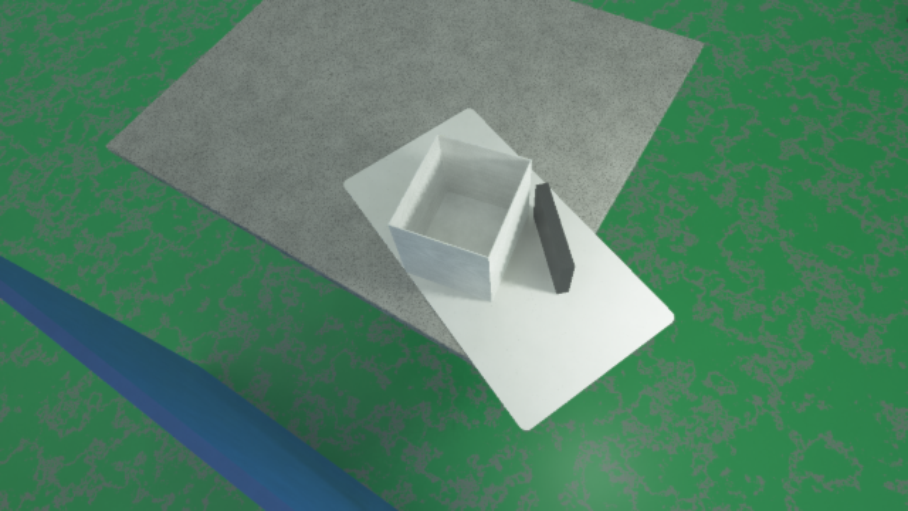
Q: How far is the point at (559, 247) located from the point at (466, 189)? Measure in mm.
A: 252
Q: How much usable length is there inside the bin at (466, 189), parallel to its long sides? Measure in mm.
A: 194
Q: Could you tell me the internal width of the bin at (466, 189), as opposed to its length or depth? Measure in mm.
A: 170
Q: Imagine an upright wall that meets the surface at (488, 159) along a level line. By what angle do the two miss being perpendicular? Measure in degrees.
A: 90
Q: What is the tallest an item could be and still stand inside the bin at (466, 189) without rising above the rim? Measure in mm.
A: 173
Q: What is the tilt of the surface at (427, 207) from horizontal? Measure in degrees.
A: 90
